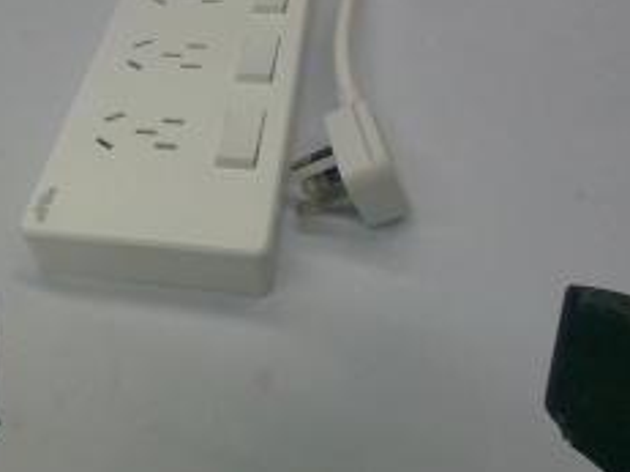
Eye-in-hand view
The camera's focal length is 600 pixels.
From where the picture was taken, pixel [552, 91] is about 26.8 centimetres away.
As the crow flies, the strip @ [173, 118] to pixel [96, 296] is 7.2 centimetres.
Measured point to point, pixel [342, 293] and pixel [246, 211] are 4.3 centimetres apart.
